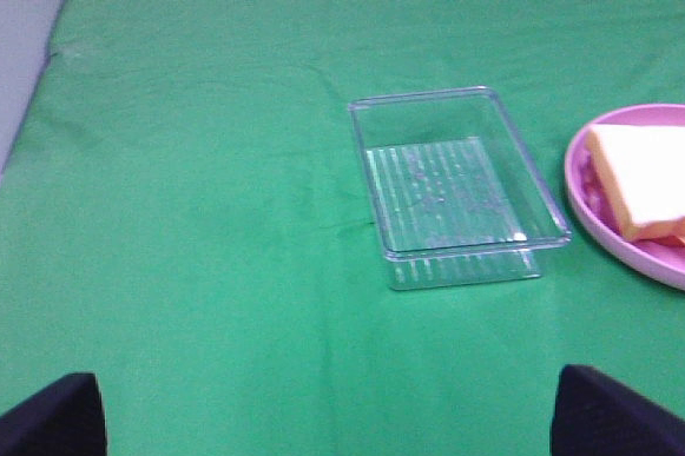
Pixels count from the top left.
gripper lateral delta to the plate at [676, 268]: Right: 25 cm
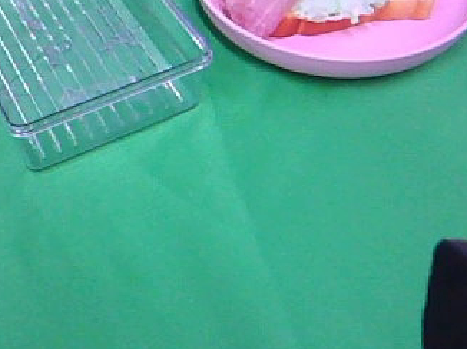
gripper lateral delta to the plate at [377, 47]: Right: 16 cm
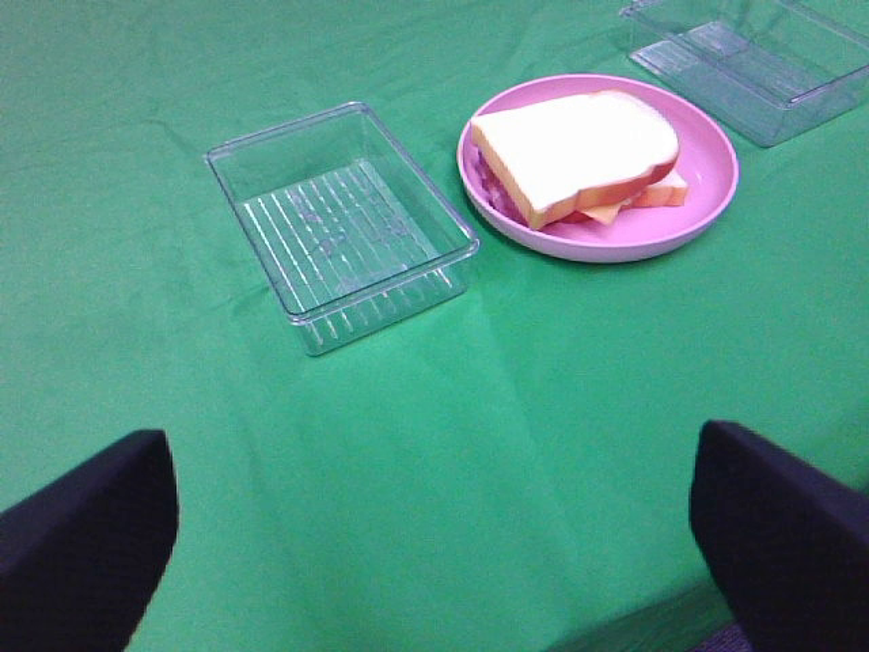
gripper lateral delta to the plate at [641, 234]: Right: 16 cm
